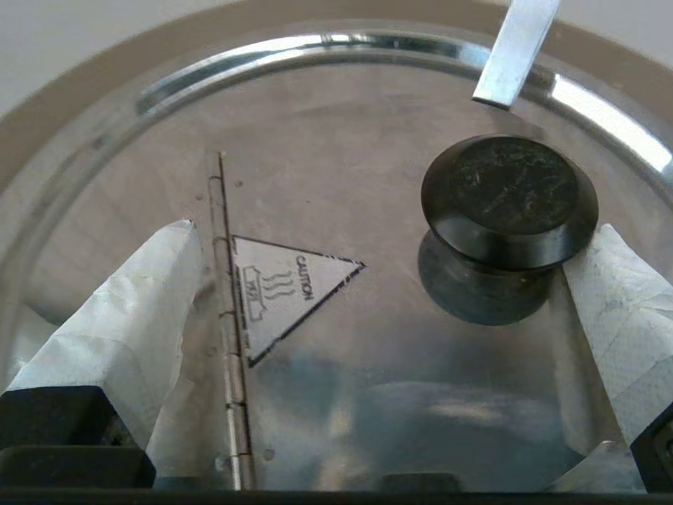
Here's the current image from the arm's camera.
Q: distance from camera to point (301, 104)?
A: About 185 millimeters
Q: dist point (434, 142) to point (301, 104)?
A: About 56 millimeters
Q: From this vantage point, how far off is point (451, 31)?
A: About 195 millimeters
